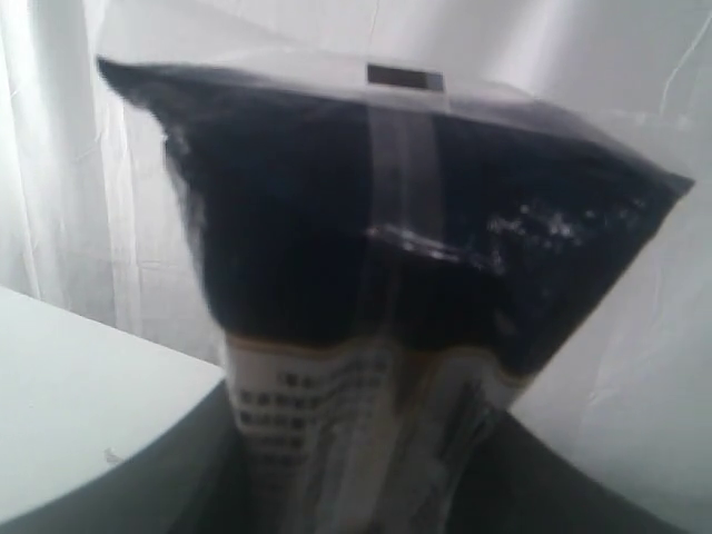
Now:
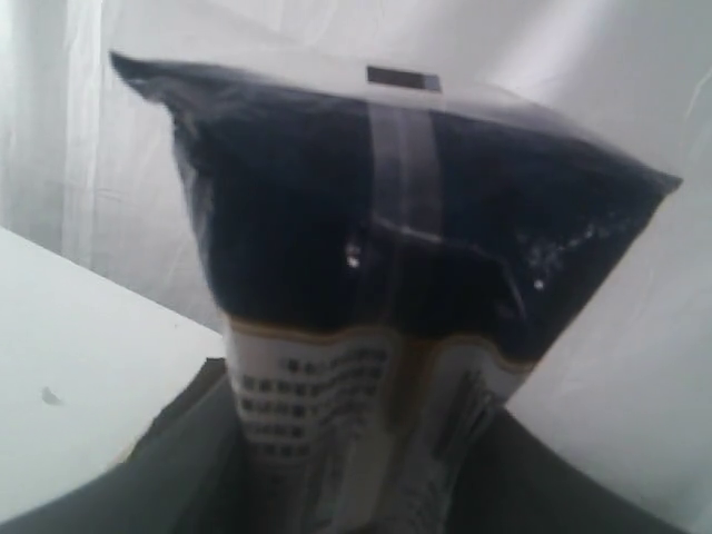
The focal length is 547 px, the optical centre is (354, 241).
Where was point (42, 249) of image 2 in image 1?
[99, 322]
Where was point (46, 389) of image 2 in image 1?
[108, 450]
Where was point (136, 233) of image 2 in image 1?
[178, 296]
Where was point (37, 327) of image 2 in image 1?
[98, 394]
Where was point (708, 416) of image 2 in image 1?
out of view
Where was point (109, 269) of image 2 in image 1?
[159, 333]
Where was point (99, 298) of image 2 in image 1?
[151, 360]
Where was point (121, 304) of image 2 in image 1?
[171, 363]
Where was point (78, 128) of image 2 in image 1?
[116, 210]
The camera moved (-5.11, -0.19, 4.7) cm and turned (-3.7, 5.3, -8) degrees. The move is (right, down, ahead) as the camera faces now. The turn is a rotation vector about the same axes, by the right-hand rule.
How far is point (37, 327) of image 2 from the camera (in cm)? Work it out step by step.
Same point in image 1: (98, 394)
Lens distortion: small
Corrected for the turn = (98, 394) rotated by (3.7, -5.3, 8) degrees = (20, 322)
Parallax in x = 20 − 37 = -17 px
Pixels from centre = 20 − 354 = -334 px
Depth = (focal length × move right − pixels from centre × move ahead) ÷ parallax = (547 × (-5.11) − (-334) × 4.7) ÷ (-17) = (-2795.17 − (-1569.8)) ÷ (-17) = -1225.37 ÷ (-17) = 72.1 cm
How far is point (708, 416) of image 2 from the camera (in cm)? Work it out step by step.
Same point in image 1: out of view, so can't triangulate
Depth ≈ 71.1 cm
